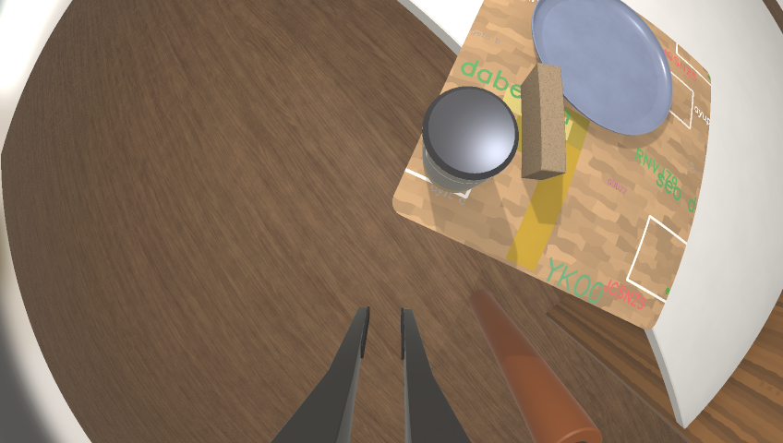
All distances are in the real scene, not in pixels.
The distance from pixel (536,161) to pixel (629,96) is 7.7 inches.
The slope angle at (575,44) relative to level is 0 deg.
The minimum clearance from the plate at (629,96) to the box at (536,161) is 0.4 inches.
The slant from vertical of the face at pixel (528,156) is 0 deg.
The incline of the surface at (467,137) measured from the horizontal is 0 deg.
